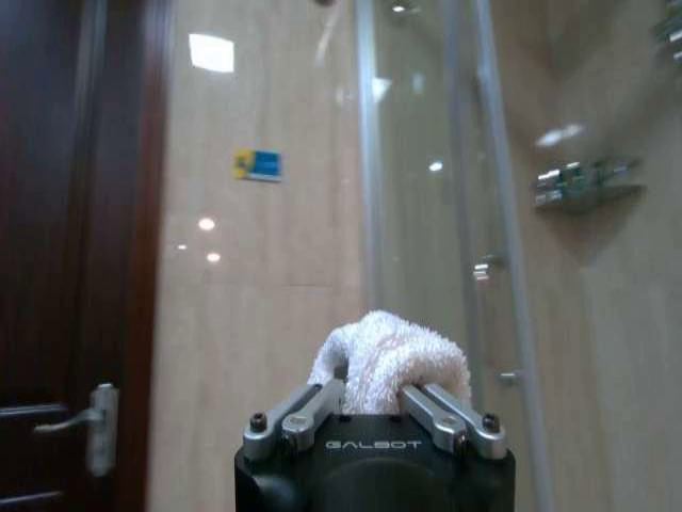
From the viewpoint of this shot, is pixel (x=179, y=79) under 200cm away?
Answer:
yes
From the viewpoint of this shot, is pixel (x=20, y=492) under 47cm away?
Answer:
no
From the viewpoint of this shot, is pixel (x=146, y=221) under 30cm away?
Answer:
no
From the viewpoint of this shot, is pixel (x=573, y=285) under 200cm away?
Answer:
yes
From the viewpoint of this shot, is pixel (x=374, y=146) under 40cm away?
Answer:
no
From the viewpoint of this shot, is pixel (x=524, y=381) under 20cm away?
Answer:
no
